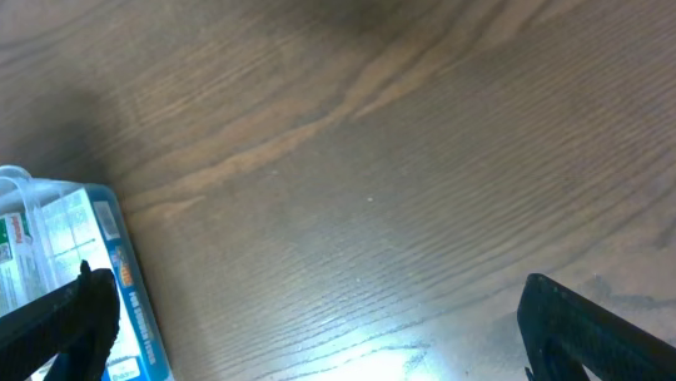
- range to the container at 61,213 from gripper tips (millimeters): 307
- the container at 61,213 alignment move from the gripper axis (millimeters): 206 to the left, 105 down
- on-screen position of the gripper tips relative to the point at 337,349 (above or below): above
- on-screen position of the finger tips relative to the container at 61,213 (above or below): below
